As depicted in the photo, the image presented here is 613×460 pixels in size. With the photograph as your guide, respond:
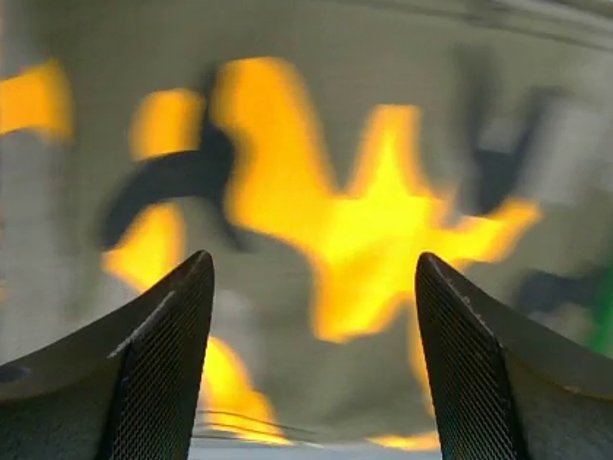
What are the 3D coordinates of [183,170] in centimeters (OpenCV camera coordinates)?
(-4.0, -2.0, 18.9)

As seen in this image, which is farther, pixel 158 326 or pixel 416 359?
pixel 416 359

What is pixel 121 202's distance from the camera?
0.190 meters

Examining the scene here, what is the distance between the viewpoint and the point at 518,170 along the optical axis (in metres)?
0.245

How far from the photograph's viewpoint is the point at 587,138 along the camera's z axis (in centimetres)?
25.1

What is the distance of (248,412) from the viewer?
0.769 ft

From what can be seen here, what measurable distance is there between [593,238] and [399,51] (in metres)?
0.153

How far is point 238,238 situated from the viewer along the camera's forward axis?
206 millimetres

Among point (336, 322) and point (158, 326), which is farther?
point (336, 322)

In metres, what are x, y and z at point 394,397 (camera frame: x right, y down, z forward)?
(0.037, 0.070, 0.241)

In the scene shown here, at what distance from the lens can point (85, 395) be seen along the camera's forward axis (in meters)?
0.069

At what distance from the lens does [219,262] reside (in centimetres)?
21.0

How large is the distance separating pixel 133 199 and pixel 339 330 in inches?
3.70

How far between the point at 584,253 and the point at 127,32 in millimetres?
235

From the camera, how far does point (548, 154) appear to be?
248 millimetres

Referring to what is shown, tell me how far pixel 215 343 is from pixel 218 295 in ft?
0.070

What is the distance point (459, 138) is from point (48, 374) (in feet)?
0.597

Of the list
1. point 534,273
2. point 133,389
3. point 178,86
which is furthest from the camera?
point 534,273

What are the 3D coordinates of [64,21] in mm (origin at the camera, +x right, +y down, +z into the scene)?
(-68, -58, 159)

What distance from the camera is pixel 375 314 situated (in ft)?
0.754

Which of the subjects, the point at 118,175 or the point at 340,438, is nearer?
the point at 118,175

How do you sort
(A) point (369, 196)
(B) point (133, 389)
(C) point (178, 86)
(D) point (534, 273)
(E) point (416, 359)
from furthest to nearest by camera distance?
(D) point (534, 273)
(E) point (416, 359)
(A) point (369, 196)
(C) point (178, 86)
(B) point (133, 389)

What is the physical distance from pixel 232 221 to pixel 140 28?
0.071 meters
